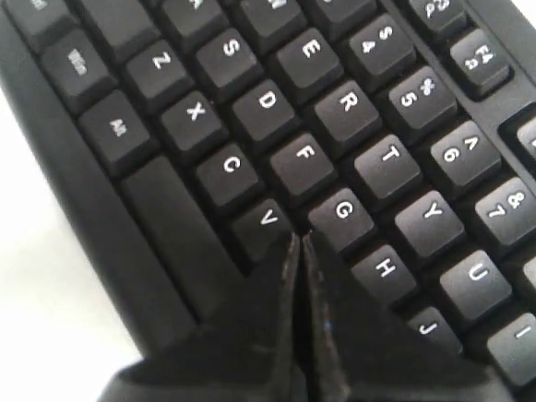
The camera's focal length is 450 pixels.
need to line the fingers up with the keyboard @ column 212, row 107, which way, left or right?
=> left
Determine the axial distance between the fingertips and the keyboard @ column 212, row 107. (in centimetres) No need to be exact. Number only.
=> 3
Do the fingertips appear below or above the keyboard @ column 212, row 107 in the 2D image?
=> below
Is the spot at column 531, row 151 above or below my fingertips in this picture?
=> above
